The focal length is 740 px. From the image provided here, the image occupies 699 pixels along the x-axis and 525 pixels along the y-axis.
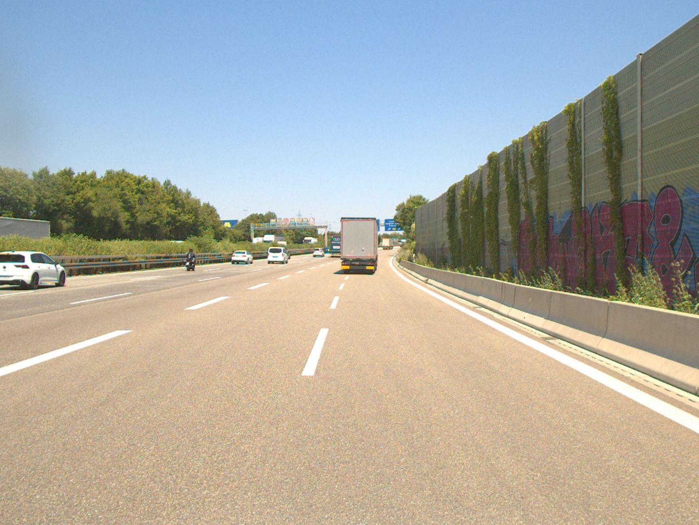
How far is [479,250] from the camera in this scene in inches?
1381

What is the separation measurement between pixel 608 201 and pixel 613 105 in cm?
213

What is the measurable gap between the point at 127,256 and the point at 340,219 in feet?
51.0

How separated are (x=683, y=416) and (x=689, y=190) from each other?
7.20 meters

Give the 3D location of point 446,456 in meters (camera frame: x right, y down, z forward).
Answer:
(0.76, 1.44, 5.75)

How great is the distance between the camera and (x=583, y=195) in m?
19.3

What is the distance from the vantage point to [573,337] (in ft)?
43.2

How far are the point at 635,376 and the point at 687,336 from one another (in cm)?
88

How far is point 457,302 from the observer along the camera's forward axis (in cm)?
2434

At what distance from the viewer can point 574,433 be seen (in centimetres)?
639

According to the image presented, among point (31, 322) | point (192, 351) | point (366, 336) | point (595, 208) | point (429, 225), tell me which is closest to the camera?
point (192, 351)

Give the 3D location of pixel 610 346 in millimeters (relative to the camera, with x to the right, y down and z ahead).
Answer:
(4103, 1257, 11409)

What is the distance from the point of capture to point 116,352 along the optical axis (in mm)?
11915

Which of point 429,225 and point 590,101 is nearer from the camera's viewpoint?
point 590,101

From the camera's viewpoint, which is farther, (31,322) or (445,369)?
(31,322)

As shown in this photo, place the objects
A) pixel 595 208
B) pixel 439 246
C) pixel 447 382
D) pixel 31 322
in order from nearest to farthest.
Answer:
1. pixel 447 382
2. pixel 31 322
3. pixel 595 208
4. pixel 439 246

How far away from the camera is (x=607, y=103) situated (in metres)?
17.4

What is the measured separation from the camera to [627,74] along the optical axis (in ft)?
52.9

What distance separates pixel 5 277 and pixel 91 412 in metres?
22.3

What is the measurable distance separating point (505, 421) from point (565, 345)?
6327 mm

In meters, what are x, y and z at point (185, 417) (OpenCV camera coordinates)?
(-1.56, 1.41, 7.13)

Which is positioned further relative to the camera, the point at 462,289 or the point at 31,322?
the point at 462,289

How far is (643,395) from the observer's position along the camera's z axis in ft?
27.0
